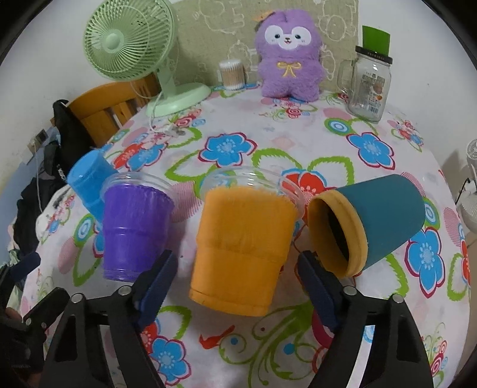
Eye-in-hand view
- Scanning this image left to right, as in English, would you reach the teal cup at (385, 221) after or before the centre?
= after
- To narrow the gap between the orange cup at (238, 248) and the teal cup at (385, 221) by nudging only the teal cup at (385, 221), which side of the teal cup at (385, 221) do you touch, left or right, in the camera's view?
= right
